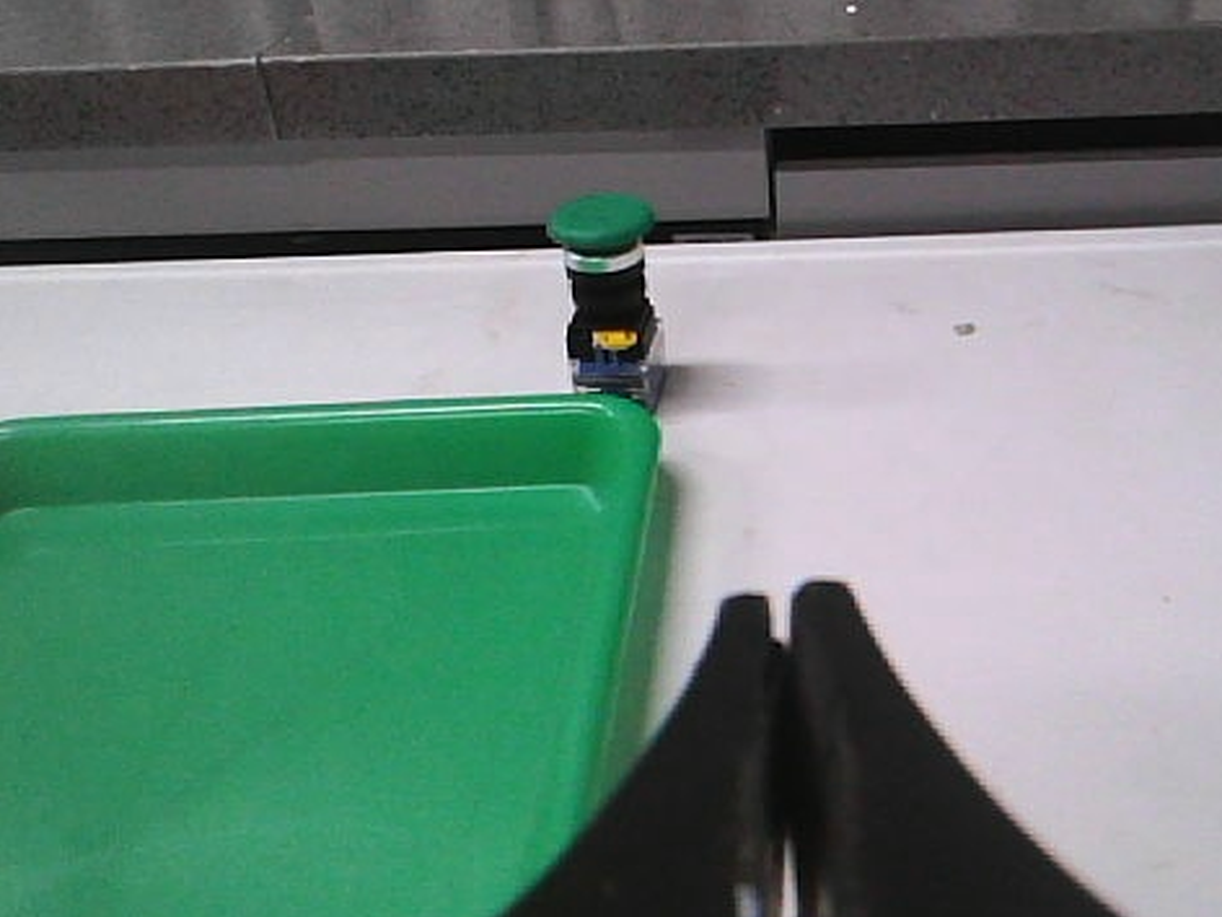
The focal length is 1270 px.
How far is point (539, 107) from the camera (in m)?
0.575
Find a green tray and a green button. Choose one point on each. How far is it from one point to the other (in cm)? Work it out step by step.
Green tray: at (293, 659), depth ≈ 37.3 cm
Green button: at (604, 224), depth ≈ 44.8 cm
Gap across the image ≈ 15.5 cm
Depth gap = 44.8 - 37.3 = 7.5 cm
Straight-line distance = sqrt(gap across the image^2 + depth gap^2) = sqrt(15.5^2 + 7.5^2) = 17.2 cm
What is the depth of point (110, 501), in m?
0.446
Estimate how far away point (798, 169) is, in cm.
60.3
